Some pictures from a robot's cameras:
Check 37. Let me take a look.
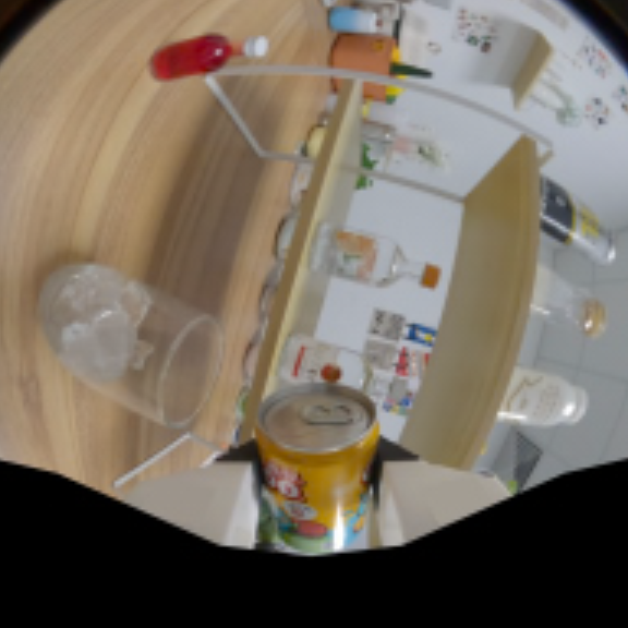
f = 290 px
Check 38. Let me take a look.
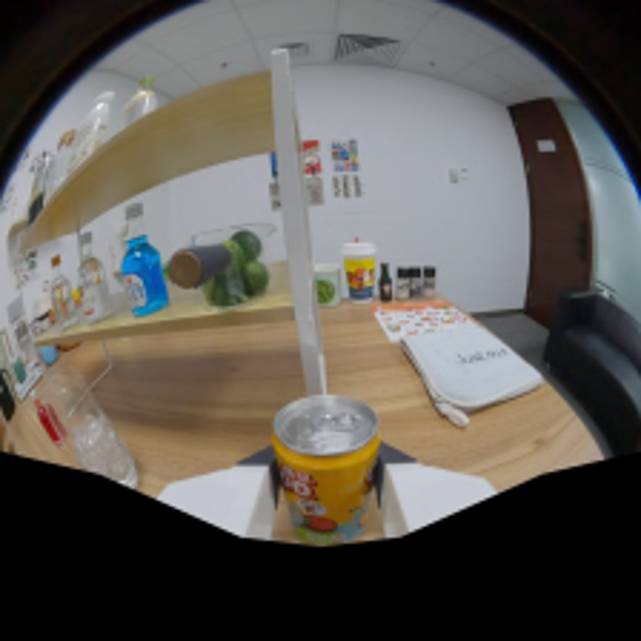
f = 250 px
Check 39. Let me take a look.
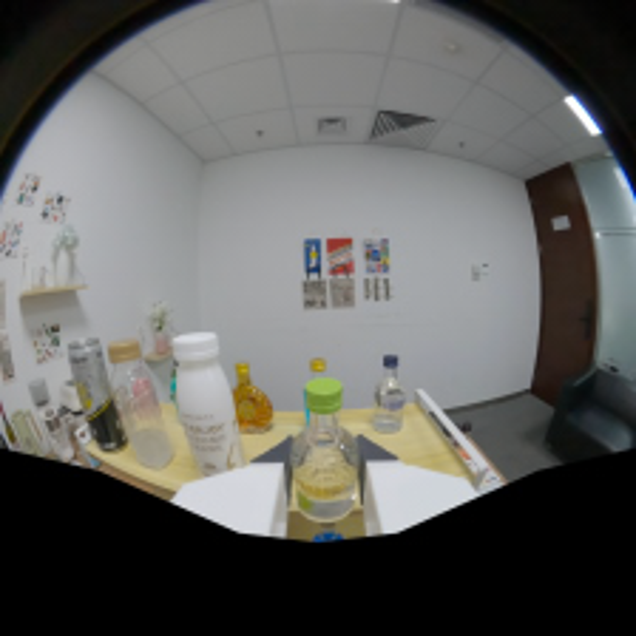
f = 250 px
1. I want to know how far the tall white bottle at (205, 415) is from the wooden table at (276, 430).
The distance is about 153 mm.
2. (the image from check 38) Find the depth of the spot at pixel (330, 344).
Approximately 441 mm.
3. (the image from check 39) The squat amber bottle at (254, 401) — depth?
290 mm from the camera.
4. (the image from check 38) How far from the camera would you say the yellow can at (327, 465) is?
Roughly 83 mm from the viewpoint.
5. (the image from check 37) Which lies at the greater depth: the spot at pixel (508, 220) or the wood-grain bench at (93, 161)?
the spot at pixel (508, 220)
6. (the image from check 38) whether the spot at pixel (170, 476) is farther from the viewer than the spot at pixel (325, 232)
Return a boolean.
False
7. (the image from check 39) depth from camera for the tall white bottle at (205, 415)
171 mm from the camera.
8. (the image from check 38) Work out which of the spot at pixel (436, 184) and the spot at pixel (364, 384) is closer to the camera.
Going with the spot at pixel (364, 384).
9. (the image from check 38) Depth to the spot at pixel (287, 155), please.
Its depth is about 118 mm.
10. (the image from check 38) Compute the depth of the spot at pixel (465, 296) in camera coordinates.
The spot at pixel (465, 296) sits about 2082 mm away.
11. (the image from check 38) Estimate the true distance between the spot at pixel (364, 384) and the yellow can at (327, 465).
They're about 253 mm apart.
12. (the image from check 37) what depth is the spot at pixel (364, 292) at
Approximately 1983 mm.
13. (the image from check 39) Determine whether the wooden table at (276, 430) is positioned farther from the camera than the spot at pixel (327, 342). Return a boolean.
False
